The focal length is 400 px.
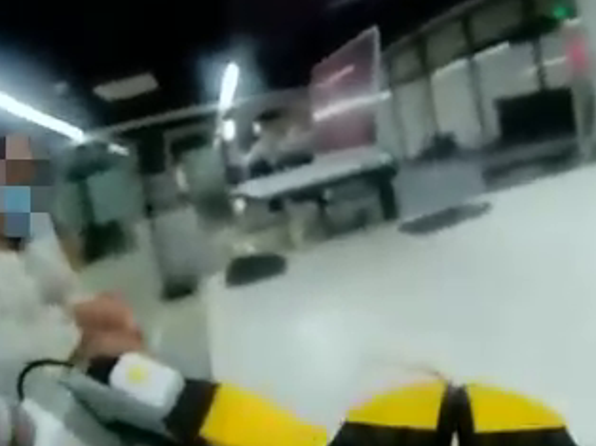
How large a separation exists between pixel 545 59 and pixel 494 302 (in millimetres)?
3783

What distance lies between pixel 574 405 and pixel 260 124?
15.676ft

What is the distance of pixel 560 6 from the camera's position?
8.919 ft

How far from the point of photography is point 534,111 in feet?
9.055

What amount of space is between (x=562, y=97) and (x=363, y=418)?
10.590 feet

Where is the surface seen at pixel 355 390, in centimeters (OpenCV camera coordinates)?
(3.4, 11.6, 26.4)

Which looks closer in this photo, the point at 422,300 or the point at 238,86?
the point at 422,300

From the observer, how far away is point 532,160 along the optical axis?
7.332 feet

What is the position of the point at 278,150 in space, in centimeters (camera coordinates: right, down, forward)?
(-25.3, -82.7, 471.1)

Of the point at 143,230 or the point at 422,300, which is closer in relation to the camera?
the point at 422,300

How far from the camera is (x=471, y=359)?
0.835ft

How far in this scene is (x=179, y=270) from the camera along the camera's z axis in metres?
3.944

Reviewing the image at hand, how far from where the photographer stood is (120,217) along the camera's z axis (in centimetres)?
426.7

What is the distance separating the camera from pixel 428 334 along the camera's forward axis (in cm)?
31.0

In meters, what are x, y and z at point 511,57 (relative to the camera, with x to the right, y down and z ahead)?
(2.059, -1.699, 3.405)

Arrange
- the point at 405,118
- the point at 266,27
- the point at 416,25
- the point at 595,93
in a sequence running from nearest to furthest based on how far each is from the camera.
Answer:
the point at 266,27 < the point at 595,93 < the point at 416,25 < the point at 405,118

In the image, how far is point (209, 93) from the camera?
456.2 cm

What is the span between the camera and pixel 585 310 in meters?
0.255

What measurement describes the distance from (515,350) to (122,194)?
15.054 ft

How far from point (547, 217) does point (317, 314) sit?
404 millimetres

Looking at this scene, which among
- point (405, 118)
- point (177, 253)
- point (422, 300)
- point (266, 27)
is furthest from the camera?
point (405, 118)

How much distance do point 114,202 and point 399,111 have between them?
12.435ft

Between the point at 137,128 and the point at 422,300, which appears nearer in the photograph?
the point at 422,300
